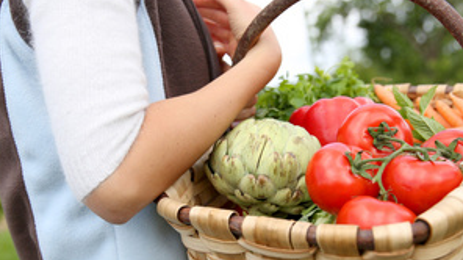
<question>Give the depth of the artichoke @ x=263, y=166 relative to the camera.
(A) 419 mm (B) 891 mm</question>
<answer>B</answer>
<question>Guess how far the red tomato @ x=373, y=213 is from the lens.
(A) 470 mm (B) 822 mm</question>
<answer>B</answer>
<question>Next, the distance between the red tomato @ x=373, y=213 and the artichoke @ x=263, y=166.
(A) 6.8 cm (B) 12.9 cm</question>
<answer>B</answer>
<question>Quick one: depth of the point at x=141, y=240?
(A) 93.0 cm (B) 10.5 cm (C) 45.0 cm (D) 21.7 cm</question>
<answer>A</answer>
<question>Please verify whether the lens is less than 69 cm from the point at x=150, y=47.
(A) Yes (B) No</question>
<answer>B</answer>
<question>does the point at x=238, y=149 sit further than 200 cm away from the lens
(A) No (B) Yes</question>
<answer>A</answer>
